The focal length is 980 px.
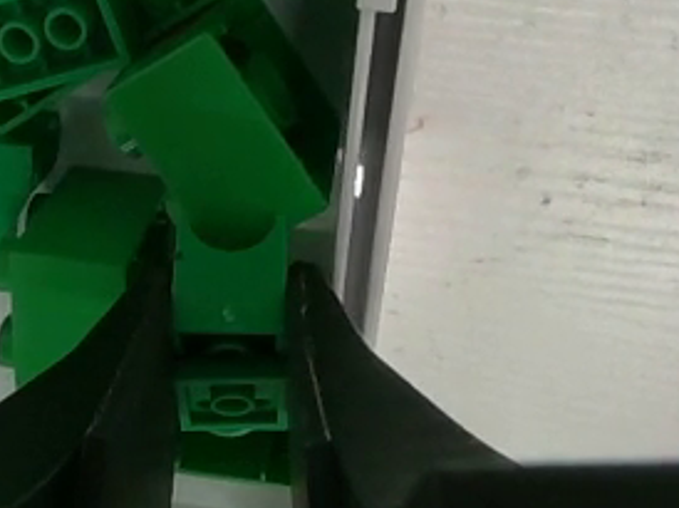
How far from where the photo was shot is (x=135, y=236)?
0.16m

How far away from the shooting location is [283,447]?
0.17 meters

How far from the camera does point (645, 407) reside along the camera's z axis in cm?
20.6

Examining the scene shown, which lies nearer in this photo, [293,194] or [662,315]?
[293,194]

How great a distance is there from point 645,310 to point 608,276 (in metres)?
0.01

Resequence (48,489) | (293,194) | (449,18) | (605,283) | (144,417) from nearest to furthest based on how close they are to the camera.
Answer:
(48,489) → (144,417) → (293,194) → (449,18) → (605,283)

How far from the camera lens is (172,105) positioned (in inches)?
5.36

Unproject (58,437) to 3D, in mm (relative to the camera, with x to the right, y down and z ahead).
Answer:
(-24, 16, 84)

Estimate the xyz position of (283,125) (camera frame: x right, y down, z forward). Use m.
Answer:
(-0.008, -0.019, 0.141)

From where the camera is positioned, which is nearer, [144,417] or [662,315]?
[144,417]

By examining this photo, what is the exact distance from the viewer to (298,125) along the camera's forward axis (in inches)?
5.75

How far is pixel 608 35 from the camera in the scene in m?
0.17

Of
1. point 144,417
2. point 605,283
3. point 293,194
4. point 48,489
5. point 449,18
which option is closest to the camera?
point 48,489

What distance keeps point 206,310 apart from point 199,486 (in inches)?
2.98

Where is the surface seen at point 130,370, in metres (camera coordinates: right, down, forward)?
(-0.022, 0.012, 0.104)

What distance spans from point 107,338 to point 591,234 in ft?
0.35

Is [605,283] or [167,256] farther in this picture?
[605,283]

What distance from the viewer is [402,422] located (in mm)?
88

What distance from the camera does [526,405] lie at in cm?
20.7

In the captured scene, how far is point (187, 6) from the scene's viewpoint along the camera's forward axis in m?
0.14

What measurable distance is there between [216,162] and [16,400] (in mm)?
56

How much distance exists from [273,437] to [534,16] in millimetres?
85

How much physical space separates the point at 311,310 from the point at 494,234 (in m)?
0.07
